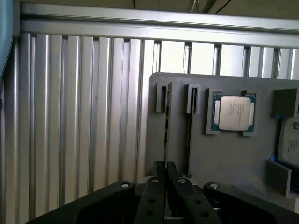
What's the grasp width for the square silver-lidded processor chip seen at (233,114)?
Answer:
0.037m
